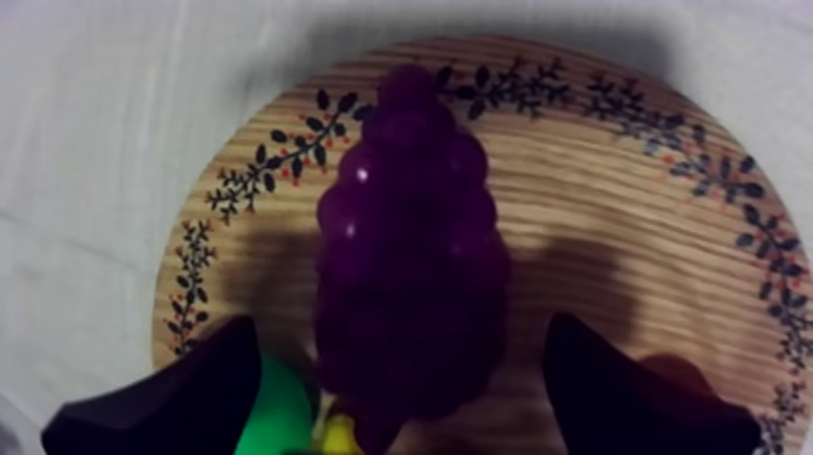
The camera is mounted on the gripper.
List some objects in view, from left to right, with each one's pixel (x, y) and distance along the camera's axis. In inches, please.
1. green plastic toy: [280, 420], 6.1 in
2. purple toy grape bunch: [414, 261], 5.2 in
3. round wooden plate: [624, 207], 6.1 in

